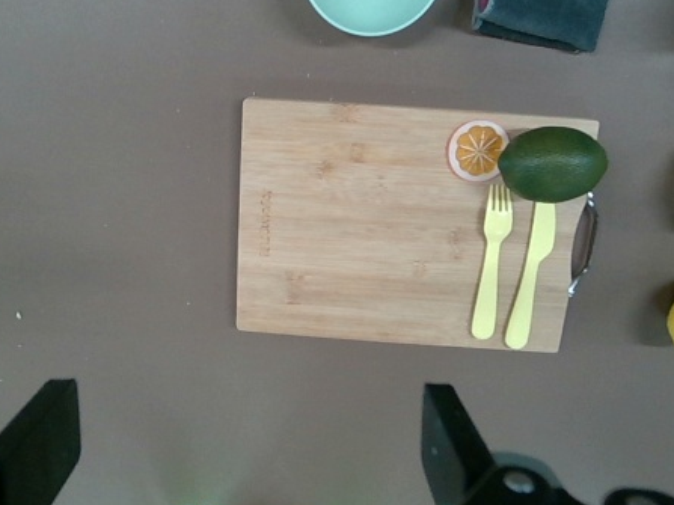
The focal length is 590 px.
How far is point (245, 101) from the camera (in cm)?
54.7
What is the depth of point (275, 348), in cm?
61.9
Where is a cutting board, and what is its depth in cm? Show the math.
Position in the image: (367, 220)
Opposite edges: (405, 342), (420, 109)
Size in the image = √((420 − 405)² + (342 − 109)²) = 233 px
Actual size ≈ 23.7 cm
Distance from the camera = focal length × actual size ÷ size in the image = 590 × 23.7 ÷ 233 = 60.0 cm
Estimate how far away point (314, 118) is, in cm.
54.6
